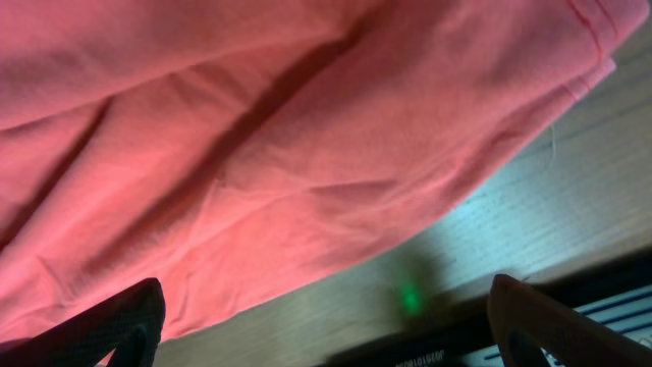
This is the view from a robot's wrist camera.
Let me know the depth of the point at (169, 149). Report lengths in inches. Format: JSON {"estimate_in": 7.1}
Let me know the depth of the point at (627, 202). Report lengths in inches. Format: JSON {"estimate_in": 7.7}
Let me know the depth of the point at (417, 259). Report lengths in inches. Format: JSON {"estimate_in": 9.1}
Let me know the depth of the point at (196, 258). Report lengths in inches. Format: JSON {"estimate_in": 8.9}
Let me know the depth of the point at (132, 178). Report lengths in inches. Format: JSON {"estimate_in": 7.6}
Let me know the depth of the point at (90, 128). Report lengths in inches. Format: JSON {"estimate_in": 6.9}
